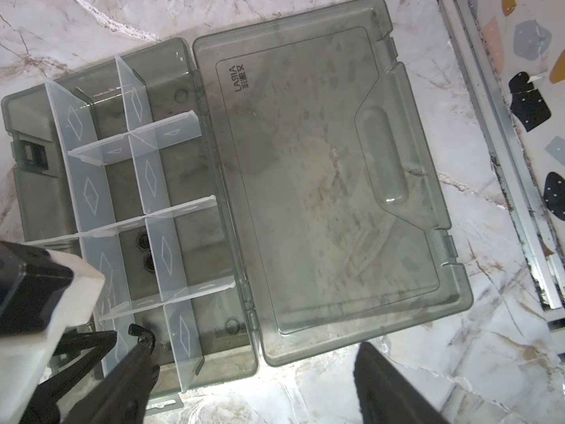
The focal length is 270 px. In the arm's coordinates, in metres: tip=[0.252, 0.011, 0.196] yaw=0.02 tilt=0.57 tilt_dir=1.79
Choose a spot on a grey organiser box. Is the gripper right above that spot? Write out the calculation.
Grey organiser box: pixel (22, 200)
Going straight down, the gripper lands at: (274, 276)
Gap right in the image ≈ -0.243 m
Gap up in the image ≈ 0.072 m
Image right, in the arm's axes = (cos(yaw), sin(yaw)) = (cos(0.02), sin(0.02)) = (1.000, 0.020)
Image up, in the arm's axes = (-sin(yaw), cos(yaw)) = (-0.020, 1.000)
Move = gap right × image right + gap up × image up = -0.243 × (1.000, 0.020) + 0.072 × (-0.020, 1.000) = (-0.244, 0.067) m
Goal = tip + move = (0.252, 0.011) + (-0.244, 0.067) = (0.008, 0.078) m
Length of the move = √((-0.244)² + 0.067²) = 0.253 m
Lined up (within 0.02 m)? 0.253 ≥ 0.02, so no
